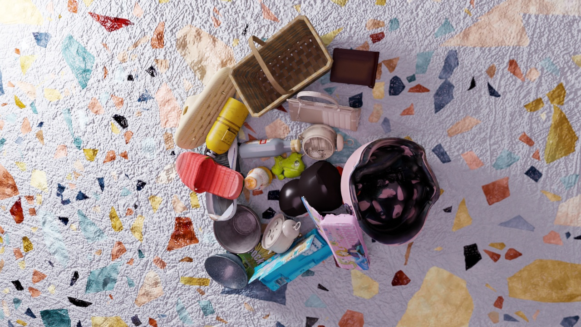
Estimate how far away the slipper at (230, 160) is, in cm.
117.8
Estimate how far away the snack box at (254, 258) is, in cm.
122.6
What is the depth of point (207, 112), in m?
1.120
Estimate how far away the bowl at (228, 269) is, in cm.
119.4
